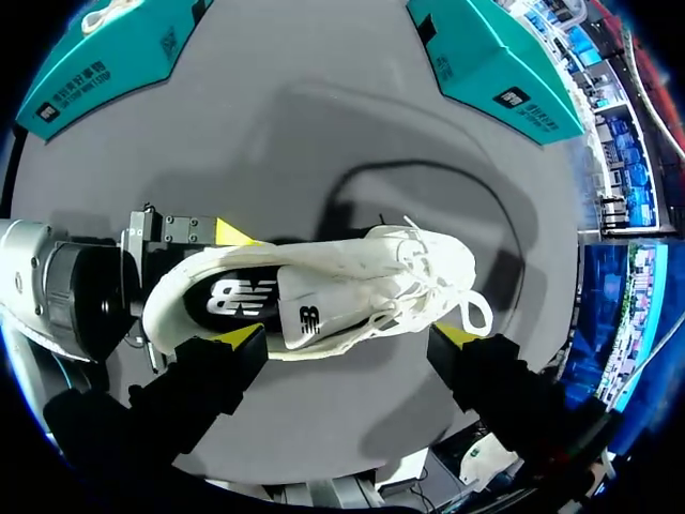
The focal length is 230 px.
Find the distance between pixel (456,146) and the camera.
(A) 0.576m
(B) 0.278m
(B)
Check the photo: how much farther is pixel (368,162) than pixel (285,317)?
(A) 0.218m
(B) 0.119m
(B)
More than 0.075m between the camera and pixel (390,277)?
(A) Yes
(B) No
(A)
Say how far pixel (368,162) is from pixel (329,314).
(A) 0.176m
(B) 0.100m
(A)
Depth to pixel (485,221), please.
(A) 0.506m
(B) 0.293m
(C) 0.875m
(D) 0.169m
(B)
